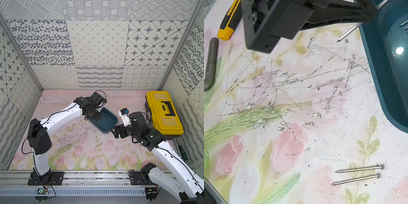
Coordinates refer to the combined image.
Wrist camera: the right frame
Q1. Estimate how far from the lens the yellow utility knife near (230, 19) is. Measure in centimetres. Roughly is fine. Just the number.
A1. 61

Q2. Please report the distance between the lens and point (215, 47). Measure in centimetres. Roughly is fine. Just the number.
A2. 63

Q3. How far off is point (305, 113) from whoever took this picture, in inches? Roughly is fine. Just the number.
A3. 17

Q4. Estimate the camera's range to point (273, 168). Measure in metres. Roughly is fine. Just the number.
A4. 0.43

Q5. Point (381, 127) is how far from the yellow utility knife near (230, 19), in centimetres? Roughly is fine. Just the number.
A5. 43

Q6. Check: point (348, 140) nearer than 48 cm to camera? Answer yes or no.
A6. yes

